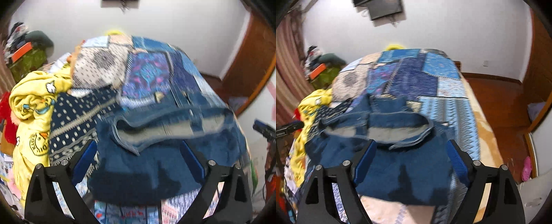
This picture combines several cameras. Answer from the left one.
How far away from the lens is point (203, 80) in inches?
21.86

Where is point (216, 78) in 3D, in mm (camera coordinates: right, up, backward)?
(1710, 714, -1749)

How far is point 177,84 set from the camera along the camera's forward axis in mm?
405

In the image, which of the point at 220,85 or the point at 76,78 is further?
the point at 220,85

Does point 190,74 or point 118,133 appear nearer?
point 118,133

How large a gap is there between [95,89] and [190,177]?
0.412 m

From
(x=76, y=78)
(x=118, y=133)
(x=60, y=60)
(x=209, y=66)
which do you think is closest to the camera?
(x=118, y=133)

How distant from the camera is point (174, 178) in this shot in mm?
182

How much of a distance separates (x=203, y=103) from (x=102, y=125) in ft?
1.044

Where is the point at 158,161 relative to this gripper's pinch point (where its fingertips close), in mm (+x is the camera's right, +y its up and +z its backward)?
(44, -73, -74)

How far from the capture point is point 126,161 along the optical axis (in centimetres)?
20.1

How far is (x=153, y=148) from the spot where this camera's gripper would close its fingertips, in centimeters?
10.6

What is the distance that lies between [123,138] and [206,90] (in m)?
0.507

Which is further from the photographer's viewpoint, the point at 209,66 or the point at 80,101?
the point at 209,66

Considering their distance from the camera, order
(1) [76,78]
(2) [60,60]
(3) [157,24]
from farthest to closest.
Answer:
(3) [157,24] > (2) [60,60] > (1) [76,78]

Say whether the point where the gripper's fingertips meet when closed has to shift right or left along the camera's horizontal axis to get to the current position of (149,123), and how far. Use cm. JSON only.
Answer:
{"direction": "right", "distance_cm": 2.6}

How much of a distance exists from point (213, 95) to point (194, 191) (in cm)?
48.1

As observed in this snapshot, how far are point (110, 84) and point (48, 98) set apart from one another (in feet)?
0.787

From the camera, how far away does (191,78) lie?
19.98 inches

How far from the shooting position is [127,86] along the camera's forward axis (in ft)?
1.278

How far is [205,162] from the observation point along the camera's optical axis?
64 millimetres

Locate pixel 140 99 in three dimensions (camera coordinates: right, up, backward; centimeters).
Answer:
(0.9, 4.0, -35.7)

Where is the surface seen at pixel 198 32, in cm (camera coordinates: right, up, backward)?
(84.7, 112.0, -99.6)

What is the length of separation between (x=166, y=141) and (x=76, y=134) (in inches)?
8.76

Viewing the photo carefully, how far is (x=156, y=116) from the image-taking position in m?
0.258

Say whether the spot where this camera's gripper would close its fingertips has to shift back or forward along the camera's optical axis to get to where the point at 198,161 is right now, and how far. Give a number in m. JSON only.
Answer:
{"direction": "back", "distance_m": 0.063}

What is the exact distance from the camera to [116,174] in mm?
183
